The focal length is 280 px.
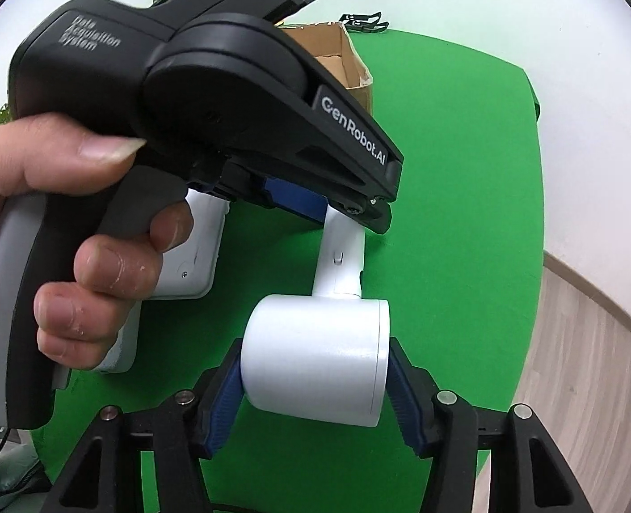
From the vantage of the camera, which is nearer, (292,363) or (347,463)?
(292,363)

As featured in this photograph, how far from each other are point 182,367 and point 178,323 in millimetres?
36

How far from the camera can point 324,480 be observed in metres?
0.133

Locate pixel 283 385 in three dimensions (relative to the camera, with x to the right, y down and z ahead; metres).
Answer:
(-0.012, 0.050, 0.098)

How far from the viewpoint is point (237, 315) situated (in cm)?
19.1

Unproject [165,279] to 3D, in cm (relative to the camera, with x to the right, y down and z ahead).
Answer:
(-11.2, 1.6, 18.3)

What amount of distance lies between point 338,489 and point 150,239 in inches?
7.03

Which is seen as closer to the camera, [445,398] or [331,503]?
[445,398]

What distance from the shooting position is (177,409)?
0.222 ft

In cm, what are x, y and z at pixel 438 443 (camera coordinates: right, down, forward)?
(3.5, 5.3, 6.0)

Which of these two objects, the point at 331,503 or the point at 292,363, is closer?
the point at 292,363

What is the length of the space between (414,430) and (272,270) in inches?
6.10

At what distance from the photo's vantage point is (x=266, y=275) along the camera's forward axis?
20.1 centimetres

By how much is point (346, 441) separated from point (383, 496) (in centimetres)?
4.9

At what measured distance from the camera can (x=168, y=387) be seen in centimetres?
17.1

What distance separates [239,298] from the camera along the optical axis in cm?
19.6

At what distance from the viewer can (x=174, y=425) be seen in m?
0.061

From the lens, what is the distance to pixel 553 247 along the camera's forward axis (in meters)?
0.921

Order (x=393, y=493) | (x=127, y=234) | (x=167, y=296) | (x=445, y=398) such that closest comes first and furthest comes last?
(x=445, y=398) < (x=127, y=234) < (x=393, y=493) < (x=167, y=296)

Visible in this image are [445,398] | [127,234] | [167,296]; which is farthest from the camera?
[167,296]

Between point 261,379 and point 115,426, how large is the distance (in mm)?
60

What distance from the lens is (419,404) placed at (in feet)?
0.238

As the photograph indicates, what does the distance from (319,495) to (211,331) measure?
0.140 meters
